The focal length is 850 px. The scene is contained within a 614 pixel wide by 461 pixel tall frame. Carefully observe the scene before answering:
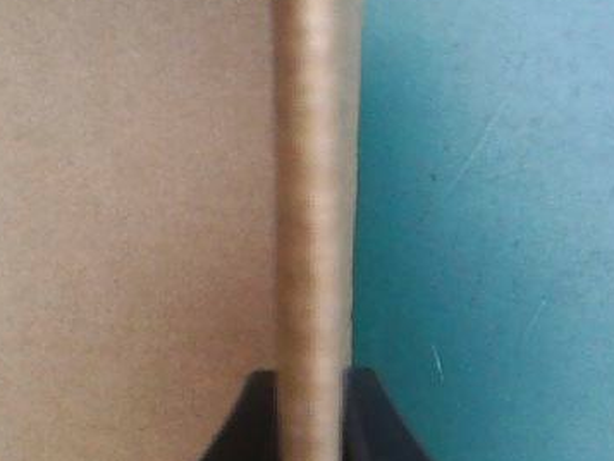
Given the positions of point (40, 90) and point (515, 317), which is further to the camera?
point (515, 317)

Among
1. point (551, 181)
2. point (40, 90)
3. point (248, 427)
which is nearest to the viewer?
point (248, 427)

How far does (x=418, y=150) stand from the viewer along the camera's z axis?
256mm

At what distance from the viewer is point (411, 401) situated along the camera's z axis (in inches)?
10.16

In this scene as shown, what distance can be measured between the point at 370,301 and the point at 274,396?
6.02 inches

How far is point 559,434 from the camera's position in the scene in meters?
0.251

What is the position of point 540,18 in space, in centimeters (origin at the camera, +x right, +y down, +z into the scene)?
(6.8, -6.2, 24.8)

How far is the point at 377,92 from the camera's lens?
0.257 metres

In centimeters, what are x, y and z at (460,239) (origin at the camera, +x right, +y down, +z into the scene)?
(4.6, 0.3, 25.5)

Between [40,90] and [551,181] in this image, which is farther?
[551,181]

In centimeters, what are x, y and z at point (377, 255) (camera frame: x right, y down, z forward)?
(2.2, 0.8, 25.9)

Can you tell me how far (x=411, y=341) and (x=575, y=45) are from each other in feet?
0.327

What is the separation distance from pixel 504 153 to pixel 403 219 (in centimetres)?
3.6

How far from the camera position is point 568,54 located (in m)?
0.248

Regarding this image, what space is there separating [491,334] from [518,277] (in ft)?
0.062

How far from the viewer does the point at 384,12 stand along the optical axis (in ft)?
0.838

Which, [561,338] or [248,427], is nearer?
[248,427]

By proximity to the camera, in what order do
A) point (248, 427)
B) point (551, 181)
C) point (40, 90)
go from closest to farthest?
point (248, 427), point (40, 90), point (551, 181)

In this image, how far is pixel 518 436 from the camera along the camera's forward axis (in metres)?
0.253

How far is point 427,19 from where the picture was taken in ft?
0.831

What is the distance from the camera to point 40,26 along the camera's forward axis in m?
0.163

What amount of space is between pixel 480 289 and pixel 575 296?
27mm

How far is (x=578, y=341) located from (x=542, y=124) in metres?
0.064
